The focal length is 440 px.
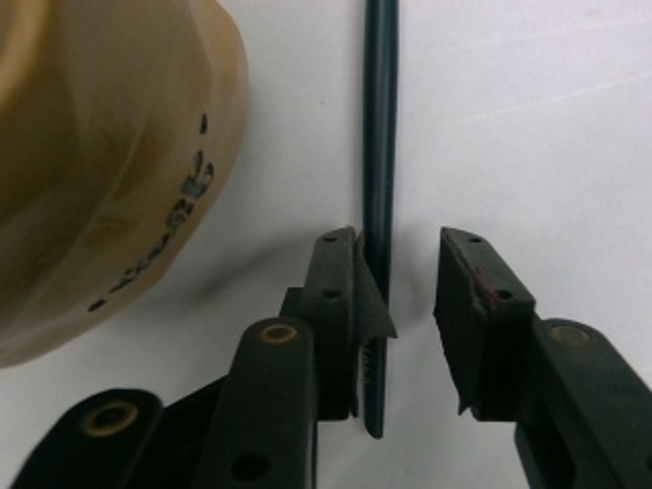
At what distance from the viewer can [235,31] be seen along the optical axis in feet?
0.268

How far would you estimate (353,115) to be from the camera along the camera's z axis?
106mm

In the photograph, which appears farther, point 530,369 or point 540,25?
point 540,25

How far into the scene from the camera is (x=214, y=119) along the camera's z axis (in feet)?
0.239

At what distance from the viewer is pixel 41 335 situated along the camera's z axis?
0.065 metres

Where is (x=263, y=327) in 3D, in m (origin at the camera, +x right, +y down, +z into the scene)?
(-0.009, 0.013, 0.069)

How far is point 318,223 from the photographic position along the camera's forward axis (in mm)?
109

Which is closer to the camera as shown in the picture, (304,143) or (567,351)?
(567,351)

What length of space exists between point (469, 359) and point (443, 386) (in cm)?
4.2

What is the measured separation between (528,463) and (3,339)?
0.242 feet

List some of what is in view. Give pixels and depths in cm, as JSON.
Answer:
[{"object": "thin dark pencil", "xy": [379, 204], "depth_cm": 10.6}]

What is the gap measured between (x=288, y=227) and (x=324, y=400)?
0.049 m

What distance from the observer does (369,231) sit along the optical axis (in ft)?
0.354

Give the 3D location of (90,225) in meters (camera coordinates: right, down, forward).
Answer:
(-0.026, -0.002, 0.051)

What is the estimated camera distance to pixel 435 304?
110 millimetres

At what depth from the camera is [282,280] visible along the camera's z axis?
110 mm

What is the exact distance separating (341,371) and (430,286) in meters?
0.049
